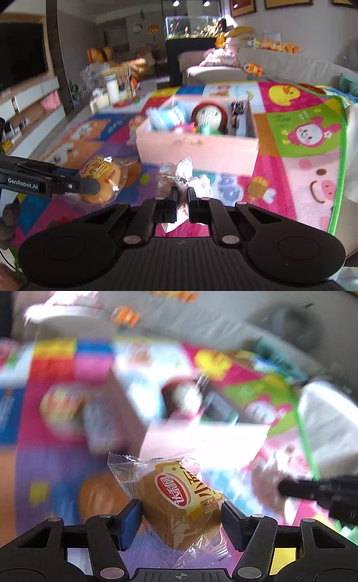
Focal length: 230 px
I want to know how far the box at 195,433 is from the camera.
26.3 cm

How far from the wrapped yellow bread bun at 179,508 is the box at 195,433?
14.2 cm

how much further is the spot at 39,345 than the wrapped yellow bread bun at 179,508 from the cam
31.1 cm

Give me the difference in range between the spot at 45,324 and the spot at 338,392, the first being farther.
34.4 cm

Along the viewing direction, how far away is the spot at 287,322?
108.6 cm

If I drew a straight line from the spot at 39,345 to the spot at 45,324, how long would it be?
98.6 cm

Work out how far the spot at 52,310 is from the spot at 287,322.
157.6 cm

